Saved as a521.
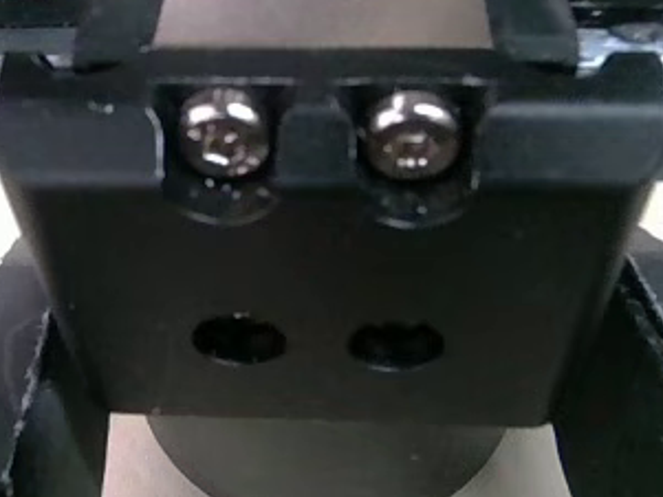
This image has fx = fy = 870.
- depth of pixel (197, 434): 8.4 centimeters
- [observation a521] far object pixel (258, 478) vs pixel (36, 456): Pixel (258, 478)
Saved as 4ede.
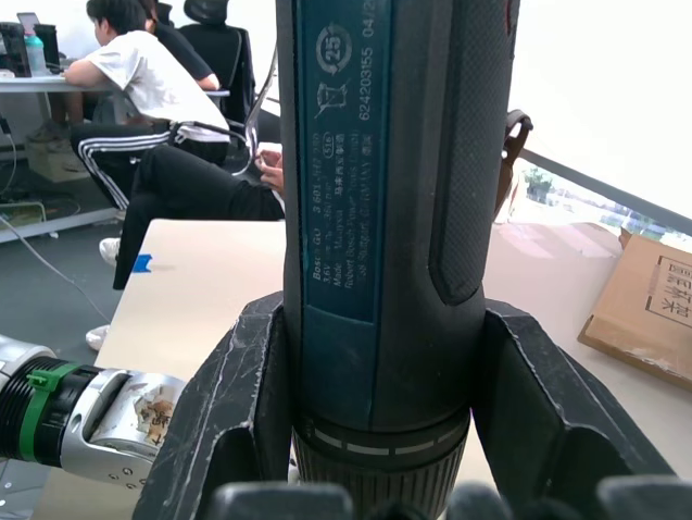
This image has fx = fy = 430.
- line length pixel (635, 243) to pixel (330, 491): 84.2 centimeters
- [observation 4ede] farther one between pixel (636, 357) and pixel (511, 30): Pixel (636, 357)
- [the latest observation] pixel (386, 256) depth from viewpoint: 6.3 centimeters
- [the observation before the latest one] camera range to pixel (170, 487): 10.1 centimeters
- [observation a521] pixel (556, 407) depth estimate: 6.5 centimeters
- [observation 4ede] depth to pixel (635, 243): 72.1 centimeters
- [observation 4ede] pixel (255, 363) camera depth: 6.6 centimeters
